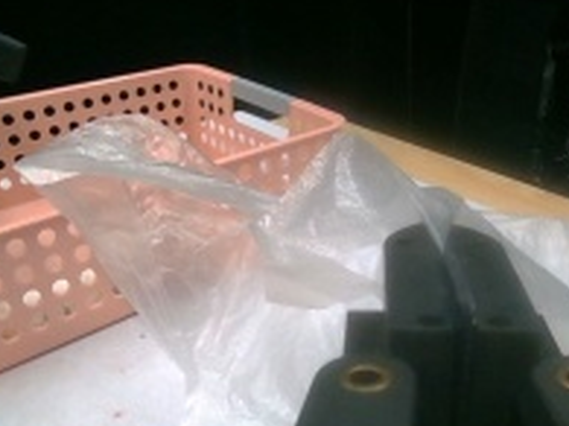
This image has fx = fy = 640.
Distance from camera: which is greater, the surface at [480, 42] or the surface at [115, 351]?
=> The surface at [480, 42]
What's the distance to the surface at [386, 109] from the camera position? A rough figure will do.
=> 5 feet
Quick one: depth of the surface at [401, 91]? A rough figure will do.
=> 5 feet
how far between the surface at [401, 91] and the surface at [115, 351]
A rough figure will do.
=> 4 feet
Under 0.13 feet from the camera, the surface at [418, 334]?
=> Nope
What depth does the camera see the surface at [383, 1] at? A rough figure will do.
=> 5 feet
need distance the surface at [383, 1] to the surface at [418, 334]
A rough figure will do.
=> 5 feet
